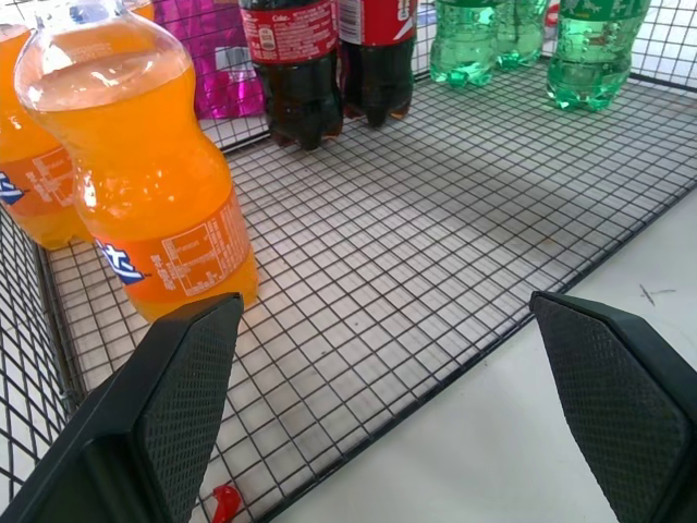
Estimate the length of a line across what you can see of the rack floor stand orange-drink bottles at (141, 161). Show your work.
Actual span ~ 5.4 cm
Edge pixels: (76, 195), (201, 130)
Apparent span = sqrt((201 - 76)**2 + (195 - 130)**2) = 141 px
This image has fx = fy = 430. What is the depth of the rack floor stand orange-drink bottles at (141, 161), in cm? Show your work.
Distance from the camera = focal length * actual span / apparent span = 430 * 5.4 / 141 = 16.5 cm
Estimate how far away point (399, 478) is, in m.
0.162
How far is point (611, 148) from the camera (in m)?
0.319
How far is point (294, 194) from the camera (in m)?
0.311
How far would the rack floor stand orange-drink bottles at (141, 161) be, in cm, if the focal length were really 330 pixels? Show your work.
Distance from the camera = focal length * actual span / apparent span = 330 * 5.4 / 141 = 12.6 cm
